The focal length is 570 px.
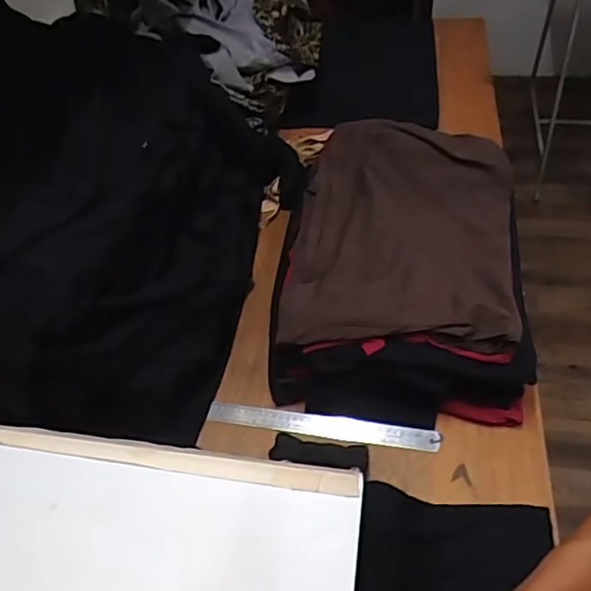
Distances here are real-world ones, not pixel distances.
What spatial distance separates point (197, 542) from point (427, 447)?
0.353 metres

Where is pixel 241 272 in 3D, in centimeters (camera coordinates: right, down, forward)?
(-9.1, -3.8, 95.2)

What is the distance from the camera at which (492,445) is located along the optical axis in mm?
764

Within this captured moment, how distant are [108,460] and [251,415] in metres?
0.248

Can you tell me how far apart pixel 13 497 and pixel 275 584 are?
28.2cm

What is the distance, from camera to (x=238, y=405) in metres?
0.818

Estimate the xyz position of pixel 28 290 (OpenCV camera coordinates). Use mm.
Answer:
(-290, -5, 621)

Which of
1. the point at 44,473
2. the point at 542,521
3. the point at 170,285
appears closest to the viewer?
the point at 44,473

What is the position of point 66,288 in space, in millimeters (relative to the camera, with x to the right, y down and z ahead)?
(-256, -8, 638)

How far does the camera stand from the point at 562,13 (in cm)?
204.4

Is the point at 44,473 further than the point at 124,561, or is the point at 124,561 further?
the point at 44,473

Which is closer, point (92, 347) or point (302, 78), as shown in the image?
point (92, 347)

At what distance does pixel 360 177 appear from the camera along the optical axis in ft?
3.164

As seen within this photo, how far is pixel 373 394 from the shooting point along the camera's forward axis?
0.775 meters

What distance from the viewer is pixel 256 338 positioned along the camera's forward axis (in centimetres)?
89.1

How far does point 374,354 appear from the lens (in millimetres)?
742

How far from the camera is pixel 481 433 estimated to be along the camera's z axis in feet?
2.538

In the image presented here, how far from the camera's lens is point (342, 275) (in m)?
0.835

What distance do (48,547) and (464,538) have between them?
0.452 meters

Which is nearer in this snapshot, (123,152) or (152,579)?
(152,579)

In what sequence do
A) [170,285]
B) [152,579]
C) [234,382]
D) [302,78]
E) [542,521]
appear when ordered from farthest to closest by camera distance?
[302,78]
[234,382]
[170,285]
[542,521]
[152,579]

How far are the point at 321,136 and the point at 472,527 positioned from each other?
2.750ft

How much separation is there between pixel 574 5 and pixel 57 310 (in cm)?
212.6
